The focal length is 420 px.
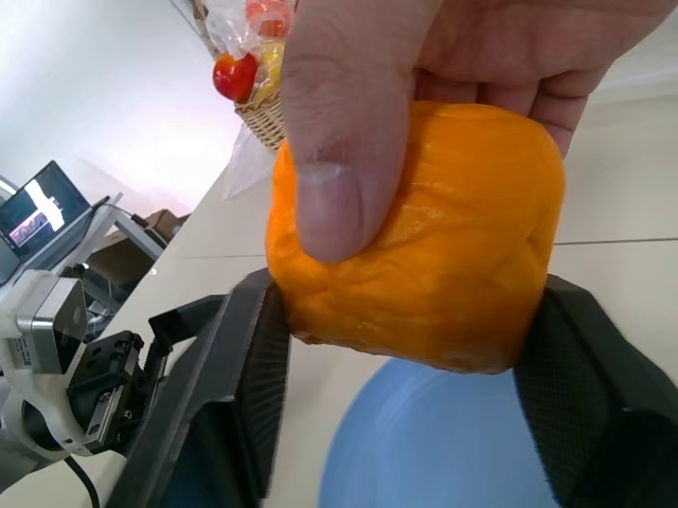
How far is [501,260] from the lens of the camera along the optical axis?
0.071 m

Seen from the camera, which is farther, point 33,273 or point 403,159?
point 33,273

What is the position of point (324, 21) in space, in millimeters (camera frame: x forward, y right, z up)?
(67, -1, 37)

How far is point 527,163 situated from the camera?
7.3 centimetres

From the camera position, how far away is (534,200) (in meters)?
0.072

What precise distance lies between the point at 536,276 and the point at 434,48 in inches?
2.91

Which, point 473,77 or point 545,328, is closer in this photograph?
point 545,328

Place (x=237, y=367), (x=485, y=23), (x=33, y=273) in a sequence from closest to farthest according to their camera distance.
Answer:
(x=237, y=367), (x=485, y=23), (x=33, y=273)

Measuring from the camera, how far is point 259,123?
0.636 metres

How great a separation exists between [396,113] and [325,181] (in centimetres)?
1.6

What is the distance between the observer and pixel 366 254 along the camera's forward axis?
0.245 ft

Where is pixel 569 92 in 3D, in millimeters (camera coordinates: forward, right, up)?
(132, 75, 51)

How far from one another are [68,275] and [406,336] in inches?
9.10

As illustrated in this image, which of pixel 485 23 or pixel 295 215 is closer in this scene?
pixel 295 215

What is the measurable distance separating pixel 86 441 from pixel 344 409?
159 mm

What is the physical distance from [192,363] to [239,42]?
66.0 centimetres

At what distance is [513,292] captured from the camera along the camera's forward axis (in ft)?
0.237

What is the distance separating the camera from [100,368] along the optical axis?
253 millimetres

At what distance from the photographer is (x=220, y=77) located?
623 millimetres

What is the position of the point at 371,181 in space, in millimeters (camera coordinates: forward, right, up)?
(70, 6, 12)

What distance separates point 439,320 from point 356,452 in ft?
0.703

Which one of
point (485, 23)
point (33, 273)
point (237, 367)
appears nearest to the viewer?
point (237, 367)

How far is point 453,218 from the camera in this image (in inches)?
2.80
